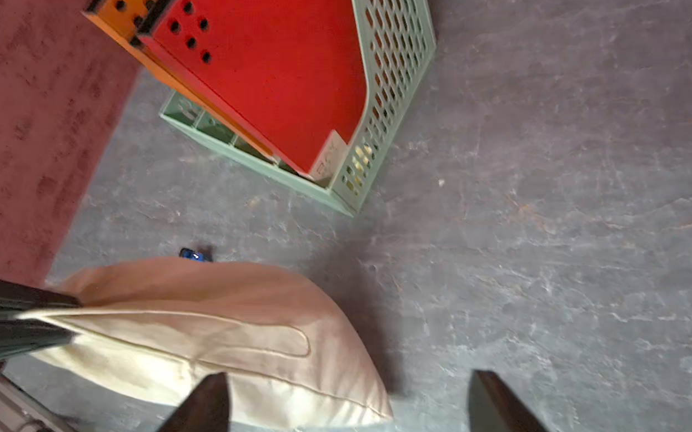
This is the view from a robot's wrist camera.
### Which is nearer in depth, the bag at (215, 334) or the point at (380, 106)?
The bag at (215, 334).

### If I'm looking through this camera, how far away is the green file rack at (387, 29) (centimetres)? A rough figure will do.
Approximately 39 cm.

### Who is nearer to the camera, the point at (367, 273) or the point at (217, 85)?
The point at (217, 85).

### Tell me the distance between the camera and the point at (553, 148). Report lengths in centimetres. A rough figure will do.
Approximately 42 cm.

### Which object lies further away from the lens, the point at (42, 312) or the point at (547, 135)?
The point at (547, 135).

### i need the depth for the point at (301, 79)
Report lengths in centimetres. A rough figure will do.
Approximately 34 cm.

